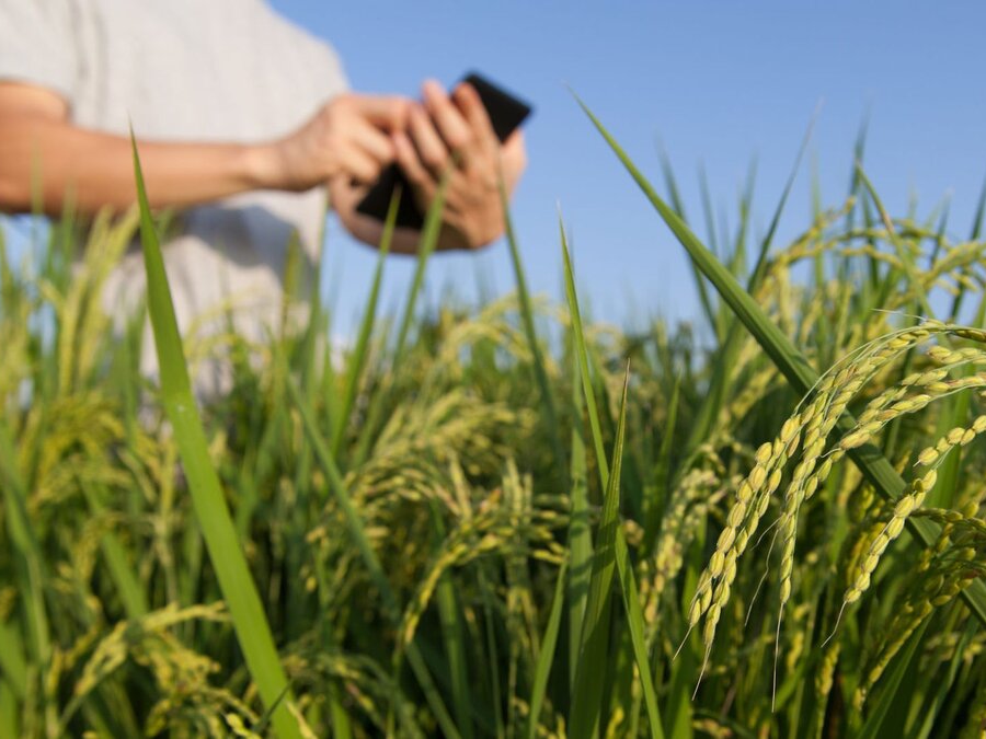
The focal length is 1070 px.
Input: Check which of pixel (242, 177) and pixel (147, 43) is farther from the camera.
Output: Pixel (147, 43), by depth.
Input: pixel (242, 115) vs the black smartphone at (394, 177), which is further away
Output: Pixel (242, 115) is further.
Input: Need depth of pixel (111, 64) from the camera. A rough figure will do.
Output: Somewhere near 0.95 m.
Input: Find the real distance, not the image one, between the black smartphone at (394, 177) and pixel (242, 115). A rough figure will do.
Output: Roughly 0.28 m.
